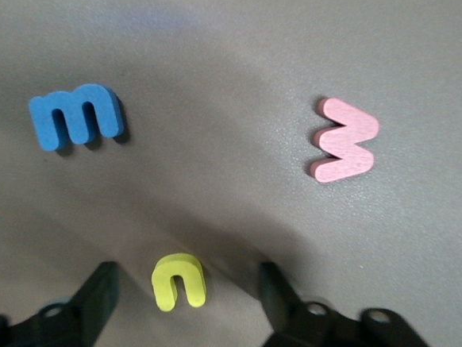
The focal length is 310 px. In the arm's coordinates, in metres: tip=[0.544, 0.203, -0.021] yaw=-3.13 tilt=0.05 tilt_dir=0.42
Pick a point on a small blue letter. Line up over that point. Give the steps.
Small blue letter: at (46, 109)
Where the gripper would land: (189, 269)
Gap right in the picture ≈ -0.057 m
Gap up in the picture ≈ 0.085 m
Picture right, in the arm's axes = (cos(yaw), sin(yaw)) = (cos(-3.13), sin(-3.13)) = (-1.000, -0.012)
Picture up, in the arm's axes = (-sin(yaw), cos(yaw)) = (0.012, -1.000)
Move = gap right × picture right + gap up × picture up = -0.057 × (-1.000, -0.012) + 0.085 × (0.012, -1.000) = (0.058, -0.084) m
New position = tip + move = (0.544, 0.203) + (0.058, -0.084) = (0.602, 0.119) m
Distance to move = √(0.058² + (-0.084)²) = 0.102 m
Lined up already (within 0.02 m)? 0.102 ≥ 0.02, so no
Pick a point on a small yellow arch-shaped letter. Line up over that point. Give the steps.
Small yellow arch-shaped letter: at (184, 265)
Where the gripper would land: (189, 269)
Gap right in the picture ≈ 0.000 m
Gap up in the picture ≈ 0.014 m
Picture right, in the arm's axes = (cos(yaw), sin(yaw)) = (cos(-3.13), sin(-3.13)) = (-1.000, -0.012)
Picture up, in the arm's axes = (-sin(yaw), cos(yaw)) = (0.012, -1.000)
Move = gap right × picture right + gap up × picture up = 0.000 × (-1.000, -0.012) + 0.014 × (0.012, -1.000) = (0.000, -0.014) m
New position = tip + move = (0.544, 0.203) + (0.000, -0.014) = (0.544, 0.189) m
Distance to move = √(0.000² + (-0.014)²) = 0.014 m
Lined up already (within 0.02 m)? 0.014 < 0.02, so yes
